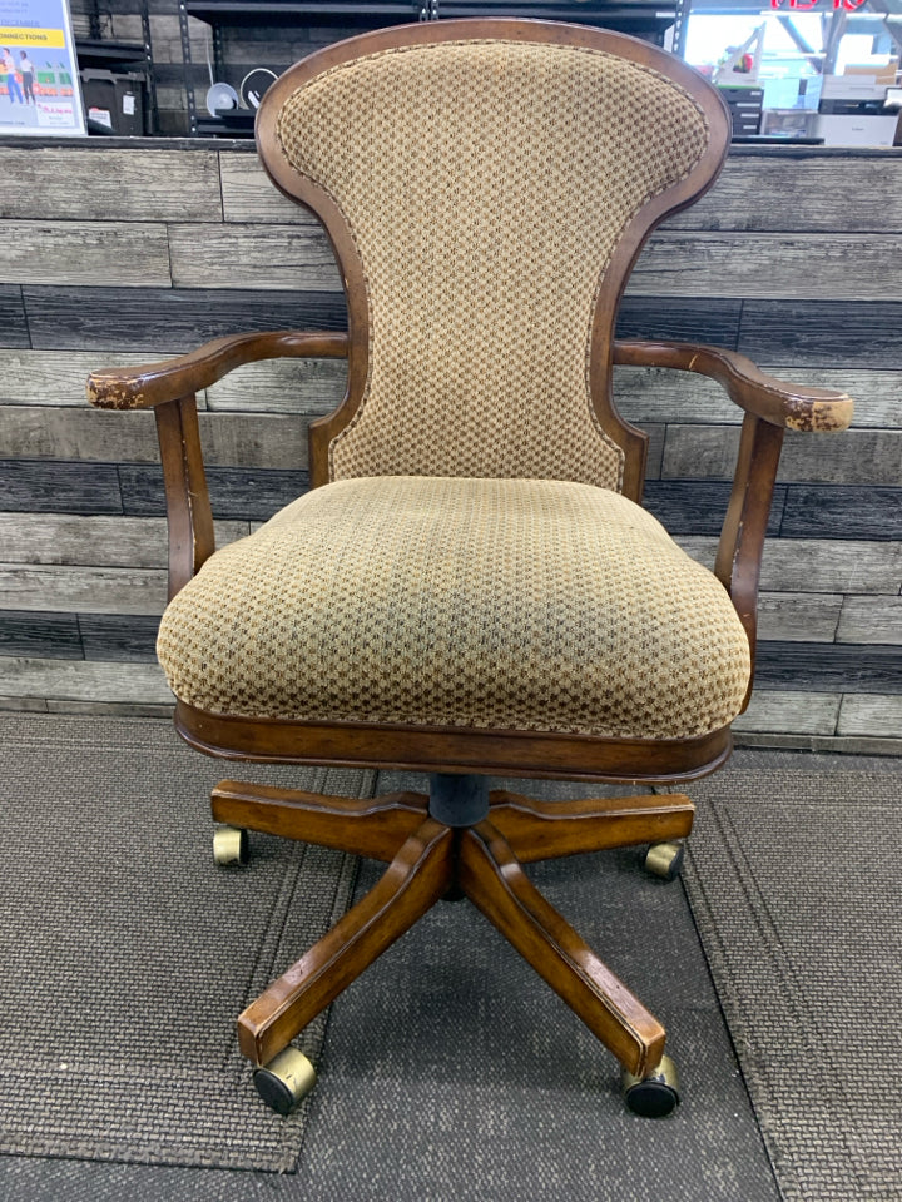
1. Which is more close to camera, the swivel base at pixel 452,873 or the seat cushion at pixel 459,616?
The nearer to the camera, of the swivel base at pixel 452,873 and the seat cushion at pixel 459,616, is the seat cushion.
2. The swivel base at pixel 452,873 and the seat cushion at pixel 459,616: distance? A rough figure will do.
The distance from the swivel base at pixel 452,873 to the seat cushion at pixel 459,616 is 17in.
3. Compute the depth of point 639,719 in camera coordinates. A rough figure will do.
From the viewpoint of this photo, point 639,719 is 33in away.
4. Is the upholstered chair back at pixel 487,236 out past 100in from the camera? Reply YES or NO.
NO.
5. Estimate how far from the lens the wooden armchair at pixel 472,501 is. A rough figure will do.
The camera is separated from the wooden armchair at pixel 472,501 by 41in.
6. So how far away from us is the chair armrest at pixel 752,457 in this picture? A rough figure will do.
The chair armrest at pixel 752,457 has a depth from the camera of 38in.
